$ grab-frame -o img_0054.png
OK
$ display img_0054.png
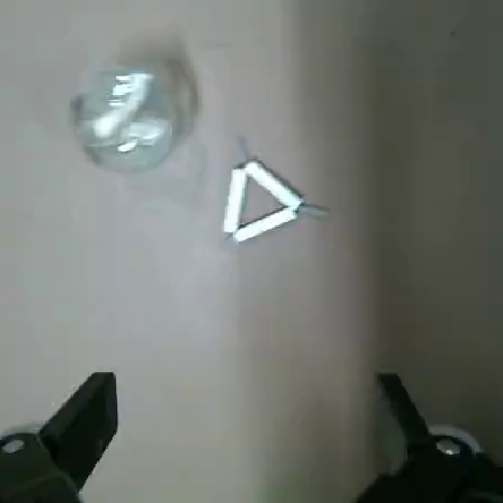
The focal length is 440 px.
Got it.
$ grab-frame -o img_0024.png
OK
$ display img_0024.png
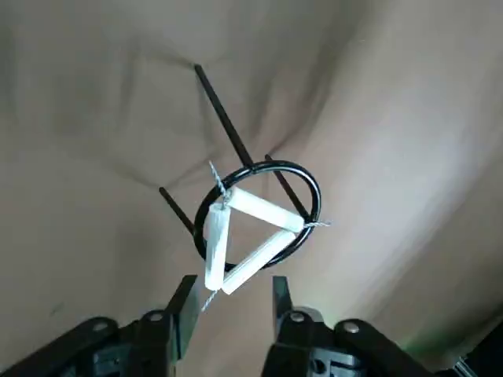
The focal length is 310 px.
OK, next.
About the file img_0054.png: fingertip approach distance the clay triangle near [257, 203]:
9.0 inches
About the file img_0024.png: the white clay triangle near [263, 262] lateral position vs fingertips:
0.6 inches right
